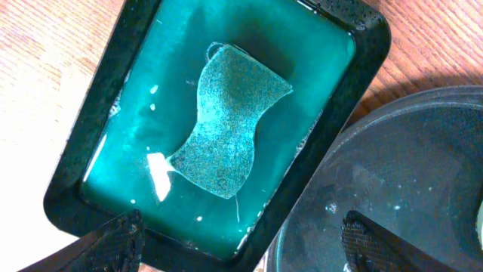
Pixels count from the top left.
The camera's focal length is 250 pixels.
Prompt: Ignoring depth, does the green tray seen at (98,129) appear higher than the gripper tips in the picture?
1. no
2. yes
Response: 2

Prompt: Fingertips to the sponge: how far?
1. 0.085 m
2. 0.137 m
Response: 2

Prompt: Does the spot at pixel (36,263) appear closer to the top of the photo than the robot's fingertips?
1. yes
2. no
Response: 2

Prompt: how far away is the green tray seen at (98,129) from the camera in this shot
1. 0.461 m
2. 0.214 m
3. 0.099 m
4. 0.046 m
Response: 2

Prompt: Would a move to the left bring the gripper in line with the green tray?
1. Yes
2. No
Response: 1

